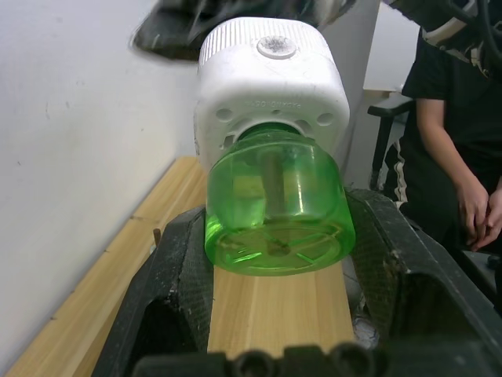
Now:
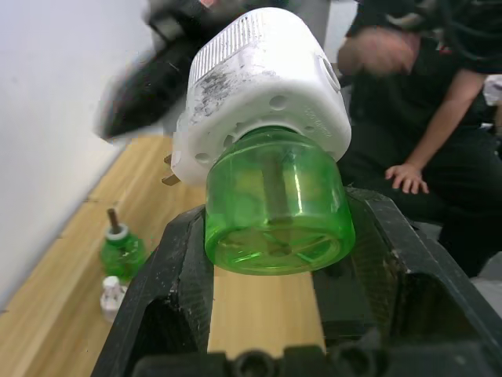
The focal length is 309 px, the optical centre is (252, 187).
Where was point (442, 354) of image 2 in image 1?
on the gripper
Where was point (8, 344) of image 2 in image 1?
[57, 350]
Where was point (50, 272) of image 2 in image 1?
[96, 284]
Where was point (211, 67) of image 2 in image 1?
moved
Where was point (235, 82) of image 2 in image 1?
moved
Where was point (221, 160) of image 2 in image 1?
on the gripper
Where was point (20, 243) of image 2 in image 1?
[72, 254]
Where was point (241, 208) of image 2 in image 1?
moved
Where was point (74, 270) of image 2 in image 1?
[118, 284]
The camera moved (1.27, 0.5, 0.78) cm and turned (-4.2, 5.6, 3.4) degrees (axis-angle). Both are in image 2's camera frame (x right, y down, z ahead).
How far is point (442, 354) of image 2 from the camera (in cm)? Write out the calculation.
Match in image 1: it moves with the camera, so can't triangulate
Depth by eye ≈ 5.2 cm
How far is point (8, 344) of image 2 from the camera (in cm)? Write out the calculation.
Match in image 1: (57, 350)
Lens distortion: too large to triangulate
Depth by eye ≈ 24.4 cm
